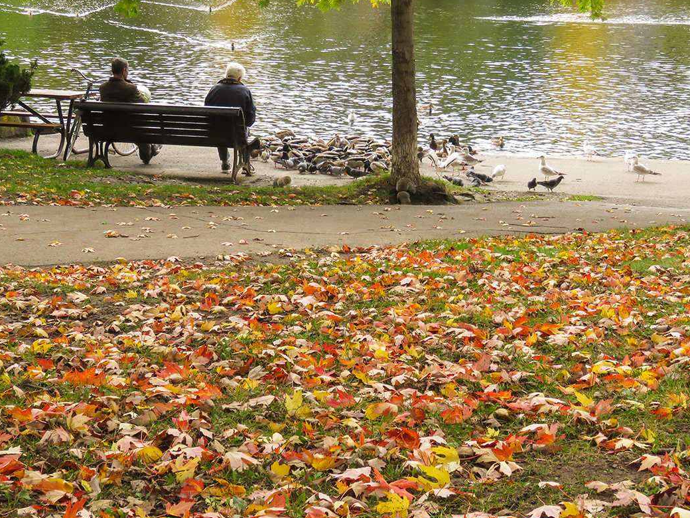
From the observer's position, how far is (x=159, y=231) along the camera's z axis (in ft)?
28.5

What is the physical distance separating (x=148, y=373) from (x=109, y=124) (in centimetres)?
901

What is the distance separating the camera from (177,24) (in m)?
48.8

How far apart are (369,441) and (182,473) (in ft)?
3.20

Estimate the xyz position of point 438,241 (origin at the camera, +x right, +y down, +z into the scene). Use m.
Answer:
(1.10, -0.21, 8.85)

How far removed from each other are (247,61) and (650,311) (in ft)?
101

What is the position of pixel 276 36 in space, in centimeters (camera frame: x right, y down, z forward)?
(-401, -1298, 4318)

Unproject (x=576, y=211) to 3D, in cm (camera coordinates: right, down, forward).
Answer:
(356, -73, 1162)

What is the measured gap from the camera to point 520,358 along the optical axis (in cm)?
510

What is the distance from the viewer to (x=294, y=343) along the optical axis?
5.40m

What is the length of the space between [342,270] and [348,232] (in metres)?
1.95

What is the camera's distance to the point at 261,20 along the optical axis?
2029 inches

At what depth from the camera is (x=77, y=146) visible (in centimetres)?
1564

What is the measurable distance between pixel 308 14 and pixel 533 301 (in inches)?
2093

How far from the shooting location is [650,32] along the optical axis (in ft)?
151

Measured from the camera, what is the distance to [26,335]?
17.9 ft

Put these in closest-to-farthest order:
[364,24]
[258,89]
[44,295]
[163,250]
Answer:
[44,295] < [163,250] < [258,89] < [364,24]

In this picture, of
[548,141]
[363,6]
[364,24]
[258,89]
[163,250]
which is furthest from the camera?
[363,6]

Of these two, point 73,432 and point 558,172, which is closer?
point 73,432

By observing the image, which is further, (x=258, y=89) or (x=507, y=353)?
(x=258, y=89)

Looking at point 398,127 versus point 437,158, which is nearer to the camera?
point 398,127

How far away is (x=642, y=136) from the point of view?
887 inches

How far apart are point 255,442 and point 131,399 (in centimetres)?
90
